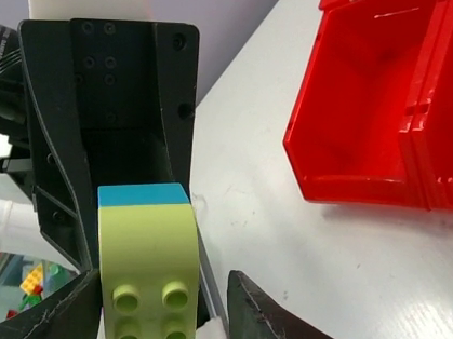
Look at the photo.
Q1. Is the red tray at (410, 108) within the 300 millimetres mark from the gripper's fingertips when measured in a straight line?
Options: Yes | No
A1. Yes

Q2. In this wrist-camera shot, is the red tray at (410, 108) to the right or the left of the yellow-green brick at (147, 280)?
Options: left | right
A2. right

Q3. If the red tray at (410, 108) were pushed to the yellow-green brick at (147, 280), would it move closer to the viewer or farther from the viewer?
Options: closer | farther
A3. closer

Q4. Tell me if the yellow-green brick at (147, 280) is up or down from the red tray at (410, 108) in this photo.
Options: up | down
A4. down

